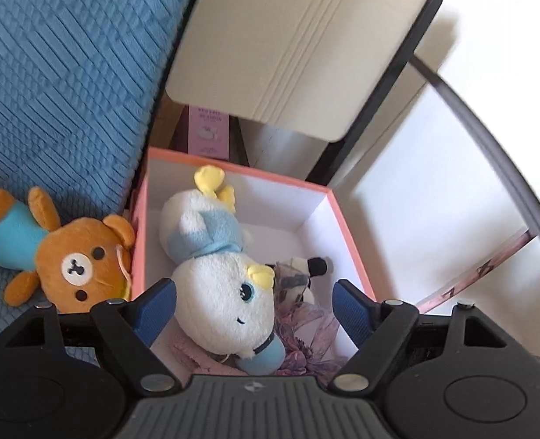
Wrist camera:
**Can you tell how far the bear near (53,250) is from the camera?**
31.2 cm

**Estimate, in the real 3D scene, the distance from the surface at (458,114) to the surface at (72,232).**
56.9 cm

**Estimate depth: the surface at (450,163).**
45.0 cm

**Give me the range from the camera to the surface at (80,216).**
40.9 cm

